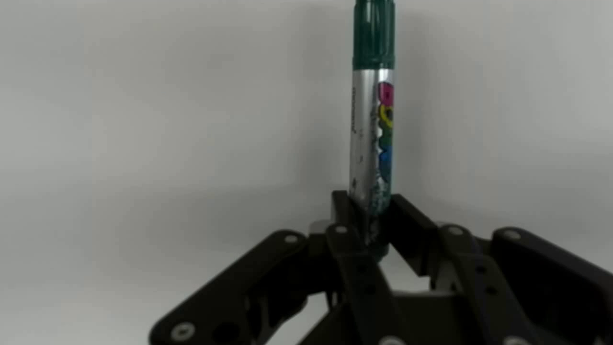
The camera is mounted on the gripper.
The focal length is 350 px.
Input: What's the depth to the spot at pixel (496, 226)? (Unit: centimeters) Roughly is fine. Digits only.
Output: 19
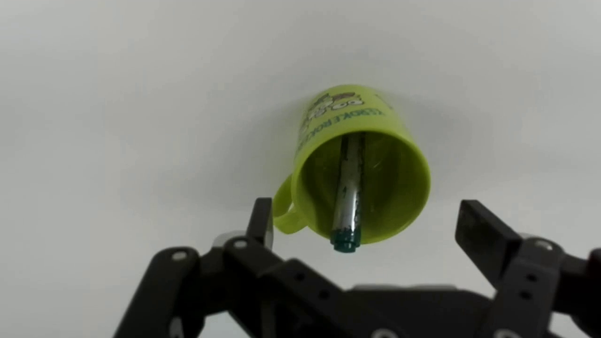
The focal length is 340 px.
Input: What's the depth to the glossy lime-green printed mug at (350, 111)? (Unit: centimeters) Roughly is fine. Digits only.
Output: 21
